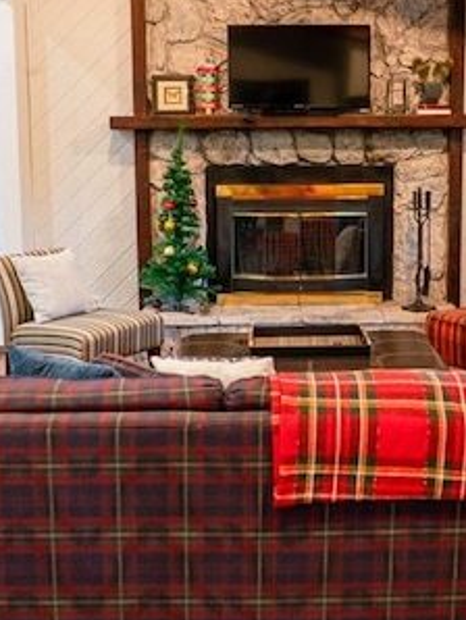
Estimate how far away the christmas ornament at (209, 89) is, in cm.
556.6
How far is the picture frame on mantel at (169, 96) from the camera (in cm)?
553.1
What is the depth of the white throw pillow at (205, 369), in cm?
236.1
